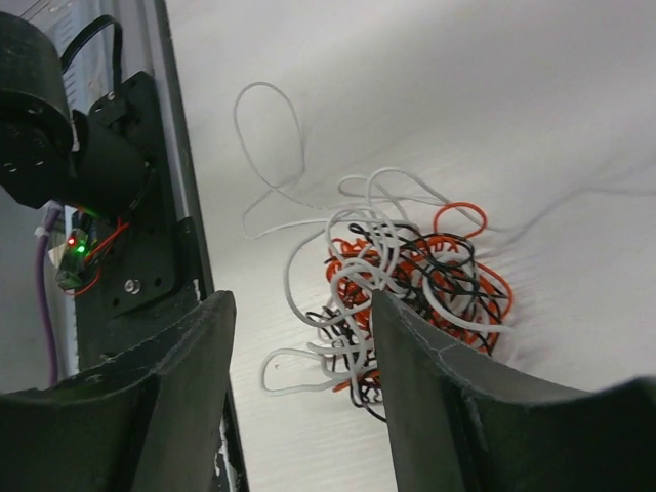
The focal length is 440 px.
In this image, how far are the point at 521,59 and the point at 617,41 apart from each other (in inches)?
1.68

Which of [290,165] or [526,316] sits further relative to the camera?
[290,165]

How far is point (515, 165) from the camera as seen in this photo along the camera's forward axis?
229 millimetres

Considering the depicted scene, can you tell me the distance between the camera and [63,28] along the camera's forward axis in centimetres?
44.9

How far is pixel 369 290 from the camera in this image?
0.615ft

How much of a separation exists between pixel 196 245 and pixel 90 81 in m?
0.223

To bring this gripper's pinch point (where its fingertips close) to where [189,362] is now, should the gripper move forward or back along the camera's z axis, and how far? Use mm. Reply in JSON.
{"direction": "back", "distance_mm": 63}

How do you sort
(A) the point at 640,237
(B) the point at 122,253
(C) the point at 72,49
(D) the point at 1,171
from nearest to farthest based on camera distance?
1. (A) the point at 640,237
2. (D) the point at 1,171
3. (B) the point at 122,253
4. (C) the point at 72,49

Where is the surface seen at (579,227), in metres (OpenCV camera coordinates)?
(0.116, -0.009, 0.210)

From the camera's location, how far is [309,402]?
0.242 meters

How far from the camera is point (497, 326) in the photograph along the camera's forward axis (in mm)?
189

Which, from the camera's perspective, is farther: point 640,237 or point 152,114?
point 152,114

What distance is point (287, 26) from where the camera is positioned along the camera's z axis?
31.9 cm

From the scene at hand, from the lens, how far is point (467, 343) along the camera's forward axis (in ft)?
0.619

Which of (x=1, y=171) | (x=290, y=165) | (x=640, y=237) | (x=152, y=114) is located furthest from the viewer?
(x=152, y=114)

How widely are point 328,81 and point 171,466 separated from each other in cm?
26.3

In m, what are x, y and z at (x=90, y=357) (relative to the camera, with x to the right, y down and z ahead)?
(-0.170, 0.080, 0.306)

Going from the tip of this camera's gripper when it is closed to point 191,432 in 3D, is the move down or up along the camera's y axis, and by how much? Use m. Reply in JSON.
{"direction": "down", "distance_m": 0.020}

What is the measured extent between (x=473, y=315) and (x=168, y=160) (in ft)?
0.813

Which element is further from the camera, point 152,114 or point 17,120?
point 152,114

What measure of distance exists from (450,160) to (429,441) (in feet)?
0.626

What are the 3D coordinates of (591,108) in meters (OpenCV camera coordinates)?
(0.128, -0.067, 0.221)

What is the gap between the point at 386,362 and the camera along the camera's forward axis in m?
0.115

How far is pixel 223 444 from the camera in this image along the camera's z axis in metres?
0.254

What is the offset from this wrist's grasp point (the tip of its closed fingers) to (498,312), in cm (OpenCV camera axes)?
(8.5, 1.2, 5.2)

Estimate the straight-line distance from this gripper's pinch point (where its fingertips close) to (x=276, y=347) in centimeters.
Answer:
11.9

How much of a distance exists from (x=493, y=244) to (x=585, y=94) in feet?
0.283
